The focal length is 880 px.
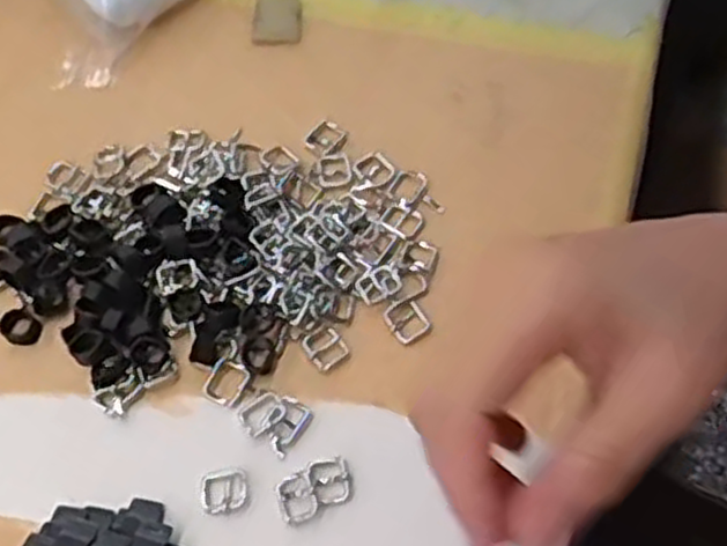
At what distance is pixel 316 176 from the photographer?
50.8 centimetres

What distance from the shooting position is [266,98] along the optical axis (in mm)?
543

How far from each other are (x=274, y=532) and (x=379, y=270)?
0.478 ft

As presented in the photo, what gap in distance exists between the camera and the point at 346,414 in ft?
1.418

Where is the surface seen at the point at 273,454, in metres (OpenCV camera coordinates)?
(-0.043, 0.087, 0.423)

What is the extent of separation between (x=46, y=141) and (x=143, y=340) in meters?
0.161

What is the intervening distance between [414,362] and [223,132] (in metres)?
0.189

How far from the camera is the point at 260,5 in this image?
1.896ft

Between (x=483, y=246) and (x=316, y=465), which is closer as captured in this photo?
(x=316, y=465)

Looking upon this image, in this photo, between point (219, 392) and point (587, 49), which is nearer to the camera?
point (219, 392)

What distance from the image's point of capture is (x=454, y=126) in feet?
1.716

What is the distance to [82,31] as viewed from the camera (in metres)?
0.562

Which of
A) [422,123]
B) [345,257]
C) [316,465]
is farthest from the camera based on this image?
[422,123]

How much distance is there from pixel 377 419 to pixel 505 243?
12.5 centimetres

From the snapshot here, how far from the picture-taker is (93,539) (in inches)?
15.52

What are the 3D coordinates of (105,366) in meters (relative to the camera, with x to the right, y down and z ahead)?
(-0.128, 0.047, 0.445)

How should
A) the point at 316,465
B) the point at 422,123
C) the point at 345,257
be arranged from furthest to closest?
the point at 422,123 → the point at 345,257 → the point at 316,465

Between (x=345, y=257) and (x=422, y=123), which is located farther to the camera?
(x=422, y=123)

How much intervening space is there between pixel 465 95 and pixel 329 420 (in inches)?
8.69

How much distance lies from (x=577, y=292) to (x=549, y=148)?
0.926ft

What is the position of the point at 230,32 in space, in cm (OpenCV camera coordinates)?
(-8.3, -15.1, 57.1)

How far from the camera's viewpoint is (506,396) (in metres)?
0.247

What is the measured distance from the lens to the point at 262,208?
0.487 metres
